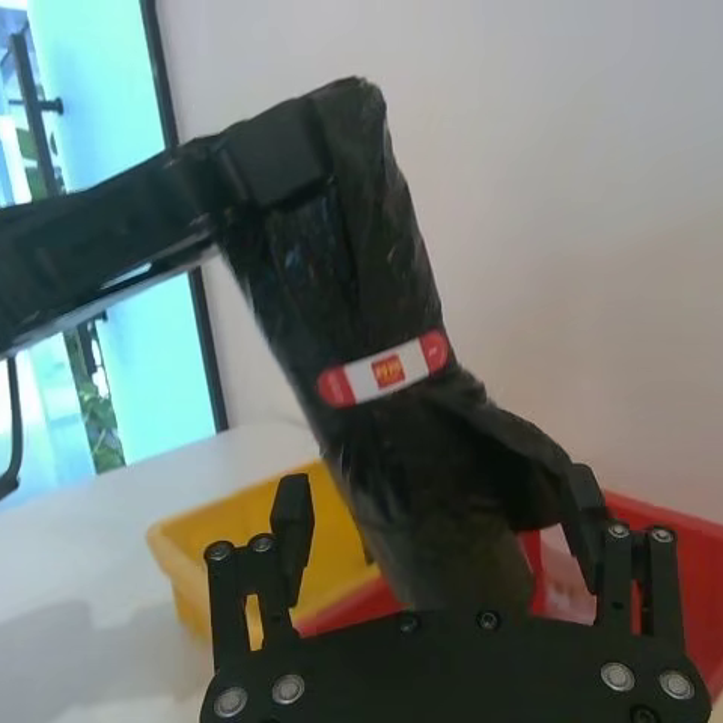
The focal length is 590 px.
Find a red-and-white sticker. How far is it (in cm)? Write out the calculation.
Location: (363, 380)
Edge pixels: (321, 395), (447, 348)
Size in the image = √((447 - 321)² + (395 - 348)²) = 134 px
Physical size ≈ 3.7 cm
Depth = focal length × physical size / size in the image = 590 × 3.7 / 134 = 16.3 cm
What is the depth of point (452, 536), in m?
0.174
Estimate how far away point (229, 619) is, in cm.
13.3
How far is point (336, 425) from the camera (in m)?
0.165
